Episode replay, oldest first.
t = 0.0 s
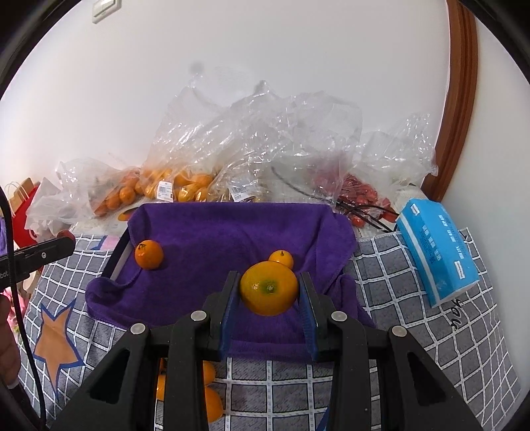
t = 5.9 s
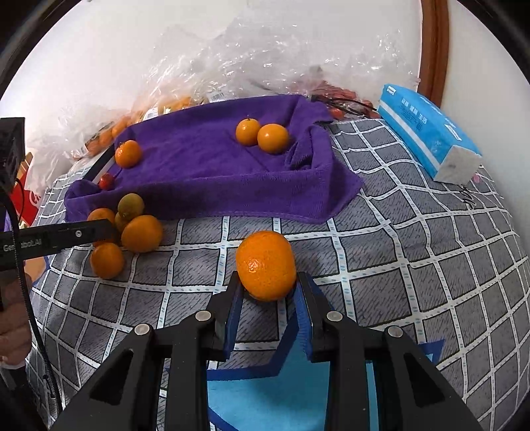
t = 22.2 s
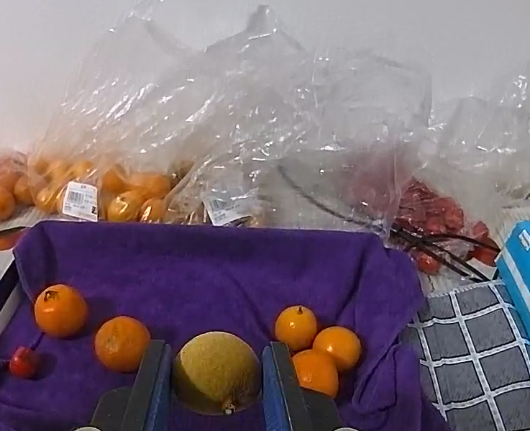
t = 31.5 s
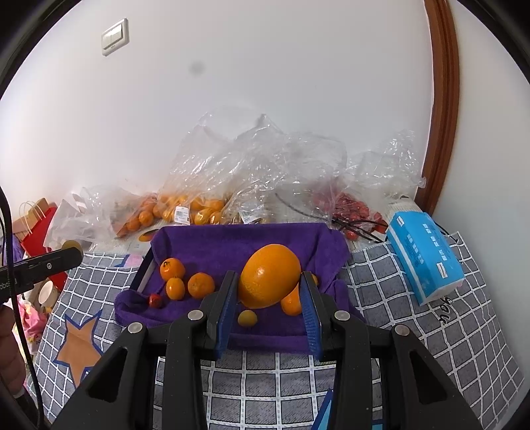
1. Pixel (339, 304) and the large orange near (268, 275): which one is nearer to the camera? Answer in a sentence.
For pixel (339, 304) versus the large orange near (268, 275), closer to the camera is the large orange near (268, 275).
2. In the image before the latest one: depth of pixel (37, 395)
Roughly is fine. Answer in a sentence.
From the look of it, pixel (37, 395) is 276mm from the camera.
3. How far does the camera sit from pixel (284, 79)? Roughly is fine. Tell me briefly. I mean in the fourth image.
Measured from the camera, pixel (284, 79) is 339mm away.
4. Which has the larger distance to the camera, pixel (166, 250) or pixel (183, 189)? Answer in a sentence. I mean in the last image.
In terms of distance to the camera, between pixel (166, 250) and pixel (183, 189) the larger belongs to pixel (183, 189).
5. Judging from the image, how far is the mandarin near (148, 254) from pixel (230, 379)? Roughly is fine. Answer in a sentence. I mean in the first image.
As the crow flies, the mandarin near (148, 254) to pixel (230, 379) is 188mm.
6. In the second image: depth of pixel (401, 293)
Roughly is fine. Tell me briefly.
The depth of pixel (401, 293) is 106mm.
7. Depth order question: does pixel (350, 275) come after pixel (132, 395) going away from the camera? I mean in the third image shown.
yes
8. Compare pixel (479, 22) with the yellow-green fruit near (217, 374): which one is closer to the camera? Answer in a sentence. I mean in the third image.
Depth-wise, of pixel (479, 22) and the yellow-green fruit near (217, 374), the nearer is the yellow-green fruit near (217, 374).
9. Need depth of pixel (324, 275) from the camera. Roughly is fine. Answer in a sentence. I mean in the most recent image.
From the look of it, pixel (324, 275) is 287mm from the camera.
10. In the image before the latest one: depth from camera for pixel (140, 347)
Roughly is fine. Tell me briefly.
Measured from the camera, pixel (140, 347) is 293mm away.
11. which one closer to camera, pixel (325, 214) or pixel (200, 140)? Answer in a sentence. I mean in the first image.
Pixel (325, 214) and pixel (200, 140) differ in depth, and the closer of them is pixel (325, 214).
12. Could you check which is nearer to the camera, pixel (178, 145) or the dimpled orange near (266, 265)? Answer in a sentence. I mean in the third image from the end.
The nearer to the camera, of pixel (178, 145) and the dimpled orange near (266, 265), is the dimpled orange near (266, 265).
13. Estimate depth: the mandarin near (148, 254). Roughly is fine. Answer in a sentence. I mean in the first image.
The distance from the camera to the mandarin near (148, 254) is 241mm.
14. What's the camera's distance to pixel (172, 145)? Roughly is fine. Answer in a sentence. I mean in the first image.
Seen from the camera, pixel (172, 145) lies at a depth of 331mm.
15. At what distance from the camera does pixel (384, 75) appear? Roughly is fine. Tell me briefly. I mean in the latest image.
The photo places pixel (384, 75) at a depth of 309mm.
